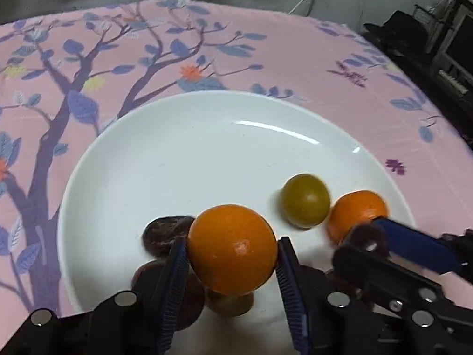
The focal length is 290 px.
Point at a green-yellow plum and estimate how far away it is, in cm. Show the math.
Position in the image: (305, 200)
Edge pixels: (290, 224), (319, 178)
Apparent span = √((319 - 290)² + (224 - 178)²) = 54 px
Actual span ≈ 3.8 cm
Depth = focal length · actual span / apparent span = 290 · 3.8 / 54 = 20.4 cm
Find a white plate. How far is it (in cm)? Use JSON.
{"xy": [188, 157], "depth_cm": 22.7}
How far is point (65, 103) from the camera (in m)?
0.243
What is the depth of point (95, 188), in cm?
17.5
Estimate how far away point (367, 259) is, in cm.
11.0
